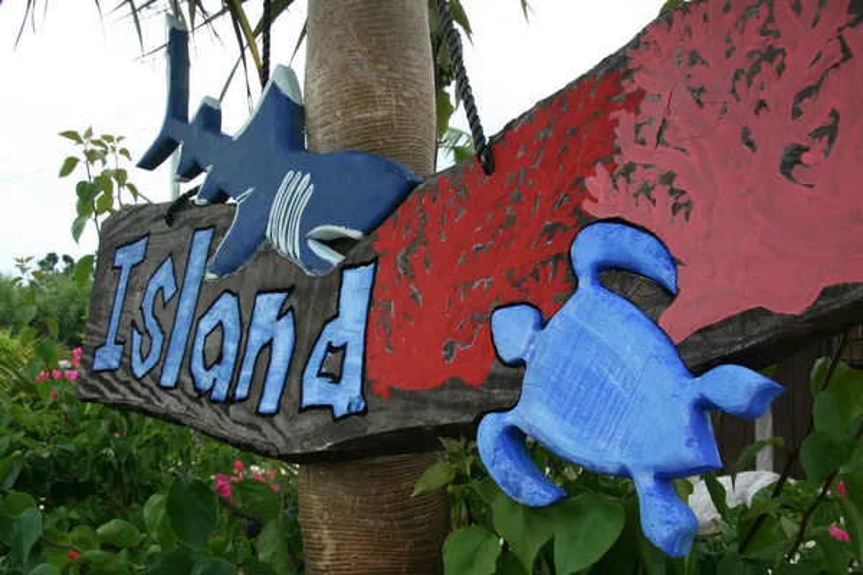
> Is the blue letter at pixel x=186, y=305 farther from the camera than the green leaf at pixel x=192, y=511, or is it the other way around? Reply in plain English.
Of the blue letter at pixel x=186, y=305 and the green leaf at pixel x=192, y=511, the one sitting further away is the blue letter.
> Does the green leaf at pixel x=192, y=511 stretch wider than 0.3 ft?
no
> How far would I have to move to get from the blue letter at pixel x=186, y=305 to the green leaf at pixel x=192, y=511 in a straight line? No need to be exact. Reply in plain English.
The Euclidean distance from the blue letter at pixel x=186, y=305 to the green leaf at pixel x=192, y=511 measures 1 ft.
